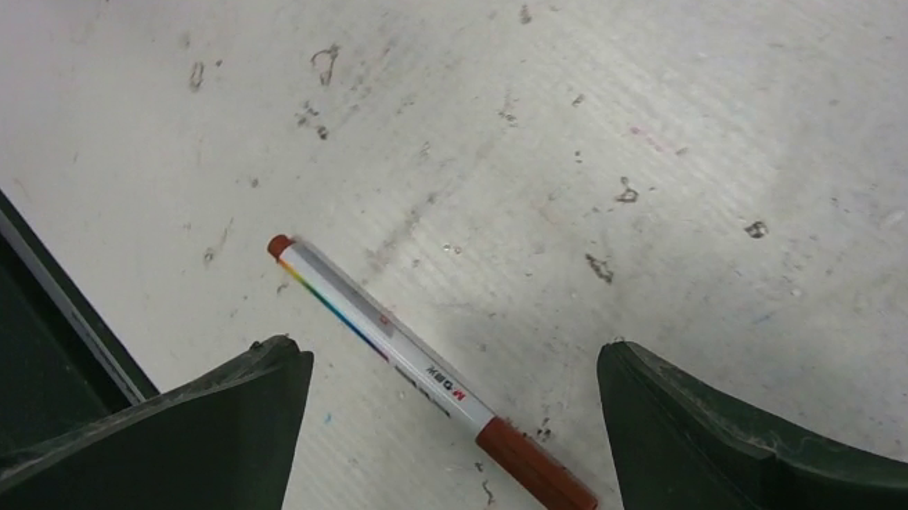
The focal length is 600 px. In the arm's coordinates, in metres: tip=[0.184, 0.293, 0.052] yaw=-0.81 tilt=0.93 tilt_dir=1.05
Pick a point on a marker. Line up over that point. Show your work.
Marker: at (522, 458)
Where the gripper would land: (506, 334)
Offset right in the picture ≈ 0.007 m
Offset up in the picture ≈ -0.037 m
Picture right, in the arm's axes = (cos(yaw), sin(yaw)) = (cos(-0.81), sin(-0.81)) = (0.689, -0.724)
Picture up, in the arm's axes = (-sin(yaw), cos(yaw)) = (0.724, 0.689)
Move = offset right * picture right + offset up * picture up = 0.007 * (0.689, -0.724) + (-0.037) * (0.724, 0.689) = (-0.022, -0.031) m
Goal = tip + move = (0.184, 0.293) + (-0.022, -0.031) = (0.162, 0.262) m
Length of the move = sqrt((-0.022)^2 + (-0.031)^2) = 0.038 m
Already lined up (within 0.02 m)? 0.038 >= 0.02, so no
